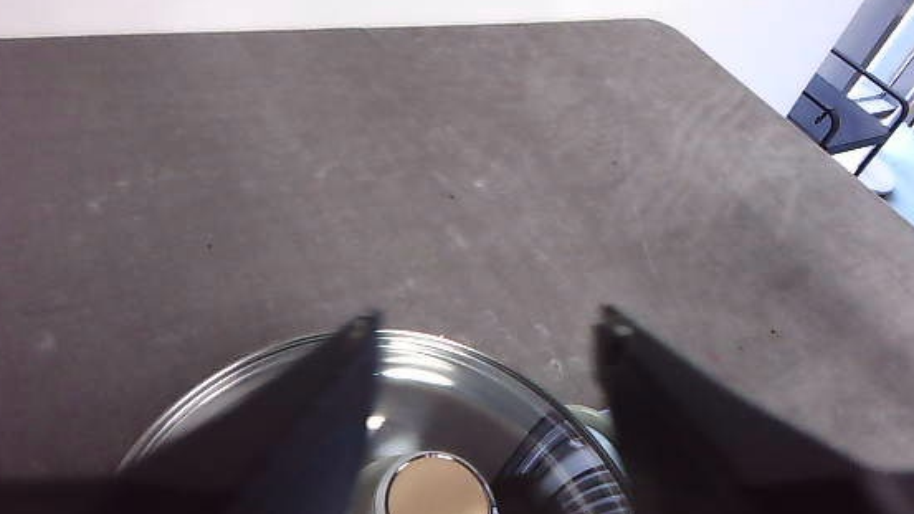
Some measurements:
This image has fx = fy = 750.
lateral move to align with the knob at (438, 509) (inches): left 0.7
the lid at (496, 420) forward separation from the jaw tips along the tool axis (inches): 8.3
tool-frame planar TCP move to the lid at (496, 420) (inches): right 0.1, then down 7.3
the knob at (438, 509) depth estimate (inches): 10.6
